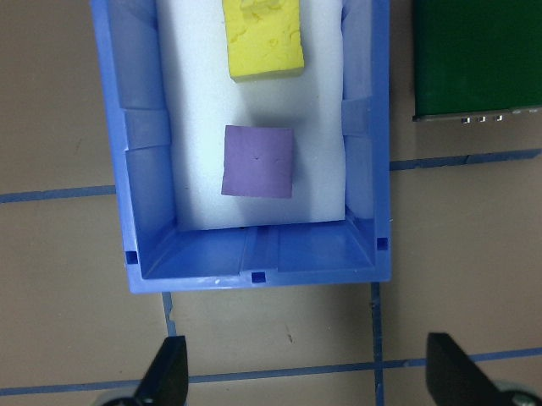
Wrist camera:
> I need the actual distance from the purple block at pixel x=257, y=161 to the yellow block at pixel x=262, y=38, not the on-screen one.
98 millimeters.
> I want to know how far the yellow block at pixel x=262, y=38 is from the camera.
311 millimeters.
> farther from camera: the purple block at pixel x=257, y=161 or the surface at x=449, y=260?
The surface at x=449, y=260.
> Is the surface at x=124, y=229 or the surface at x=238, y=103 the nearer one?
The surface at x=124, y=229.
